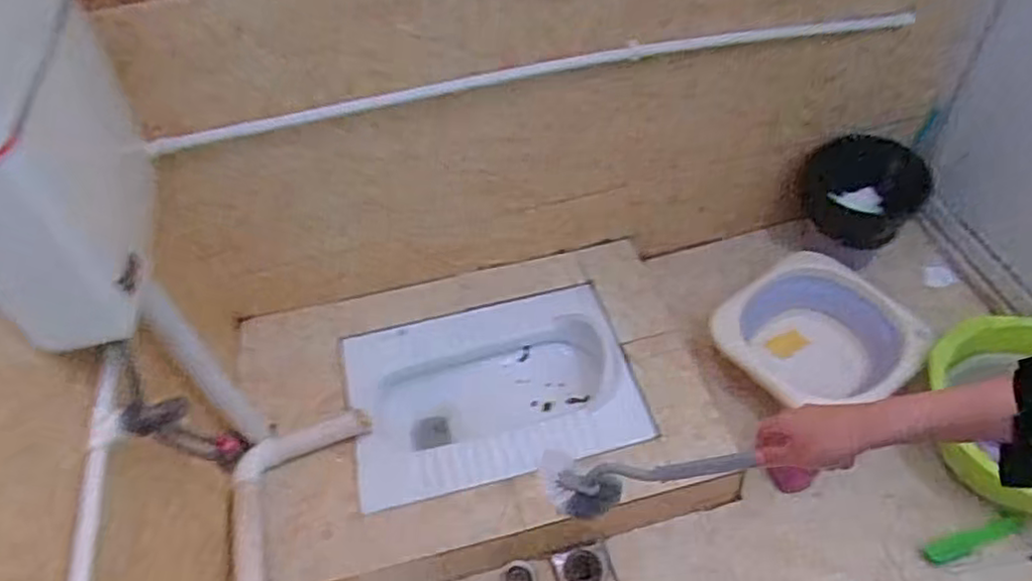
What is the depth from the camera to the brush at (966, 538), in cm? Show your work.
Edge pixels: (923, 558), (1024, 518)
Real span across the line of sight ≈ 20.0 cm
Apparent span = √((1024 − 923)² + (558 − 518)²) = 109 px
Focal length ≈ 680 px
Distance from the camera = focal length × real span / apparent span = 680 × 20.0 / 109 = 124.8 cm
